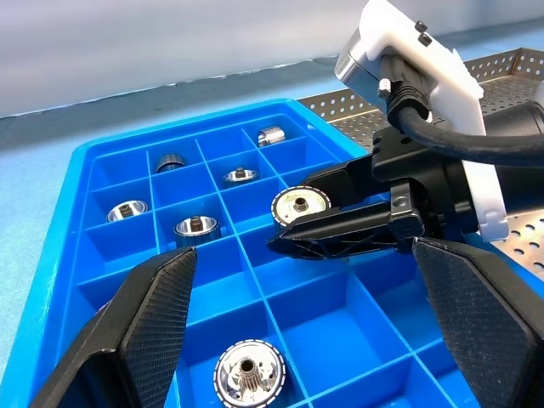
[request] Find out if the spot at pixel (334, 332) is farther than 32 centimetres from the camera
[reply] No.
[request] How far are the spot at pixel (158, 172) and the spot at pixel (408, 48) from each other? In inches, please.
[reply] Roughly 9.1 inches in a straight line.
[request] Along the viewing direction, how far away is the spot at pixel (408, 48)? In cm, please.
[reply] I'd say 12.8 centimetres.
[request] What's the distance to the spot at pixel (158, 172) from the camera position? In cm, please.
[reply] Its depth is about 29.8 centimetres.
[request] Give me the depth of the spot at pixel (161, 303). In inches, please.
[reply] Roughly 3.0 inches from the viewpoint.
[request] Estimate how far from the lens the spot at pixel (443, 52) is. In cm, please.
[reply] 13.3 centimetres, roughly.
